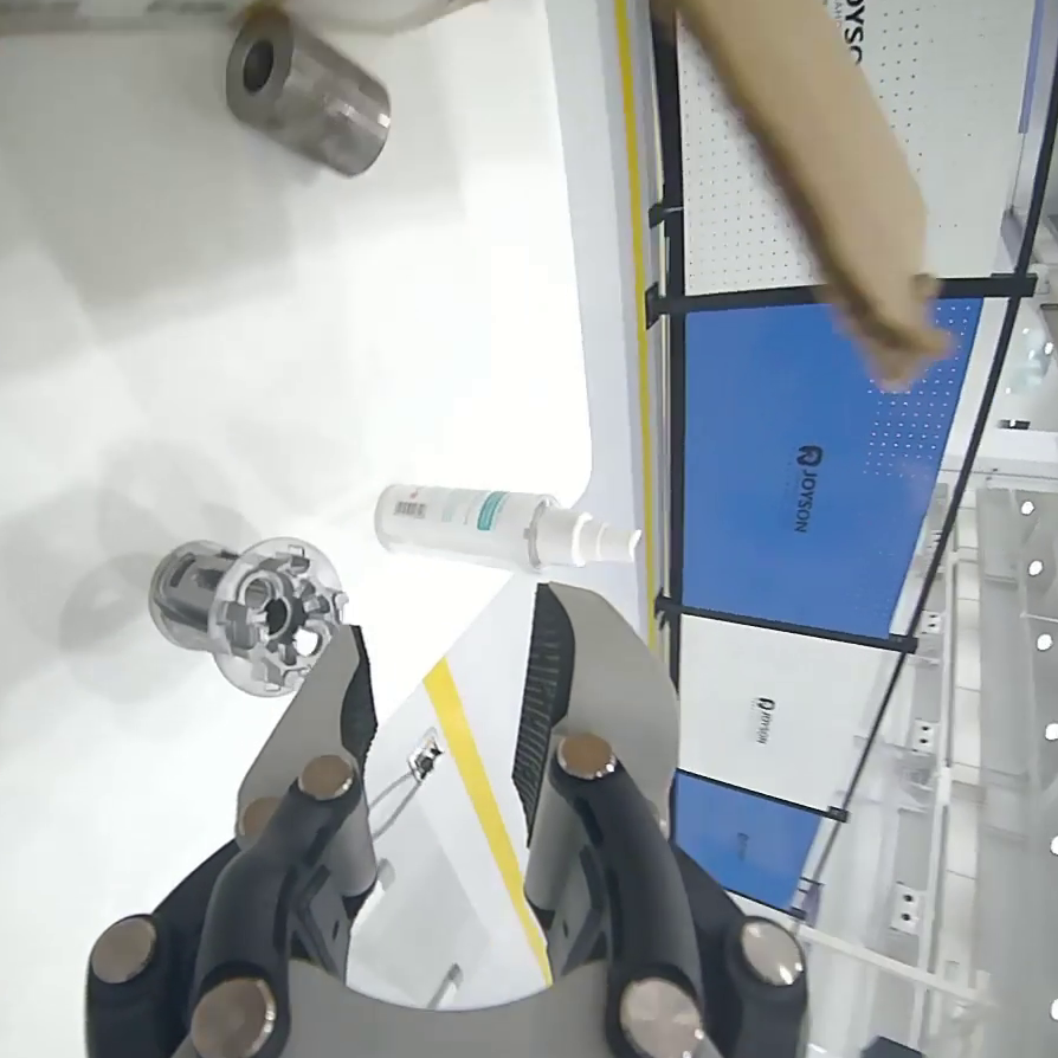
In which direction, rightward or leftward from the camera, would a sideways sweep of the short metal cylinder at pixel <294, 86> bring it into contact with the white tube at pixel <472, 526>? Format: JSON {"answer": "rightward"}
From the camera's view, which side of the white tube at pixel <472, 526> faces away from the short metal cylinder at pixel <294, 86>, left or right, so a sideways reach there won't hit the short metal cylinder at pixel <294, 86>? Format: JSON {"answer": "right"}
